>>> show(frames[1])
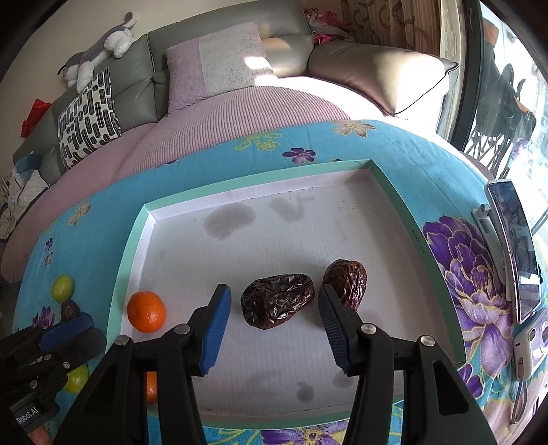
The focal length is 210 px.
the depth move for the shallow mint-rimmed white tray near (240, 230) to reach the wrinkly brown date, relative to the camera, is closer
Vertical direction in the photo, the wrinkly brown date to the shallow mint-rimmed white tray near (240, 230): up.
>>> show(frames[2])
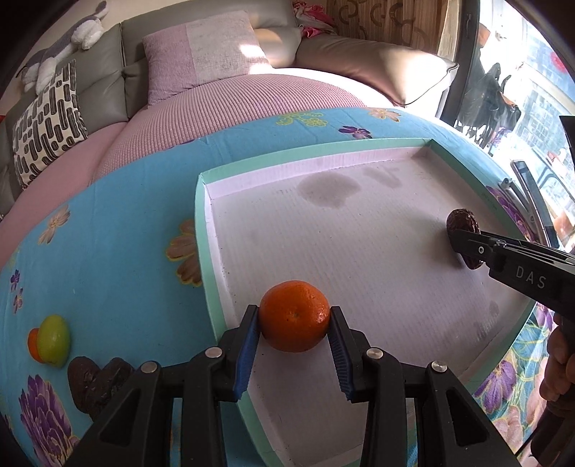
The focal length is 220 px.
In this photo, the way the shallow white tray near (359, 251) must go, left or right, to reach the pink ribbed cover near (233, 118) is left.
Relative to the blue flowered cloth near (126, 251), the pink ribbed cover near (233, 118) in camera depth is farther.
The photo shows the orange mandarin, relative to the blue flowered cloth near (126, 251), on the right.
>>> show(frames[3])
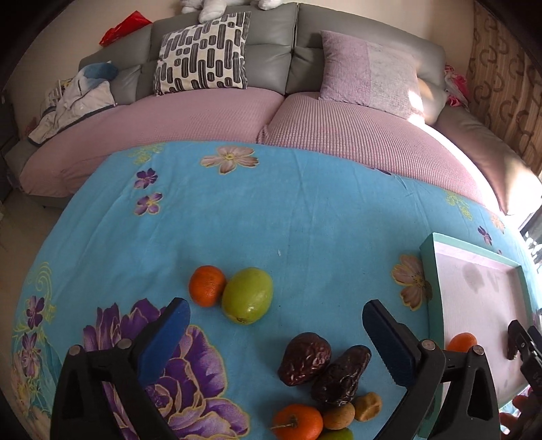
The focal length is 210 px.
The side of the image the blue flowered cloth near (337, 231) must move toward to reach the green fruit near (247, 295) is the left.
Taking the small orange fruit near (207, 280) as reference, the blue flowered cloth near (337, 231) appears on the right side in the photo.
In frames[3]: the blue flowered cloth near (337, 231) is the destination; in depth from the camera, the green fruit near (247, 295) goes farther
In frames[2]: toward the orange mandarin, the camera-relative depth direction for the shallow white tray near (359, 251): closer
